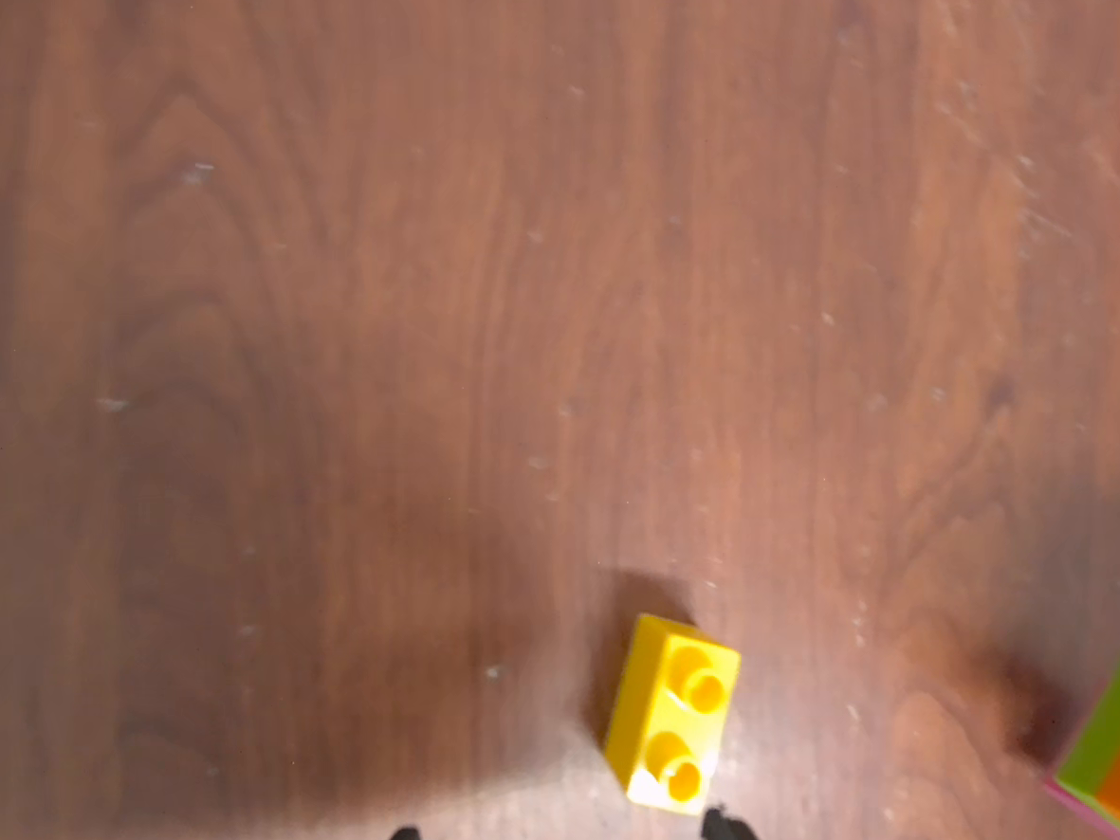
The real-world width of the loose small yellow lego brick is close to 23 mm.
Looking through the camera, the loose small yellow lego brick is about 124 mm away.
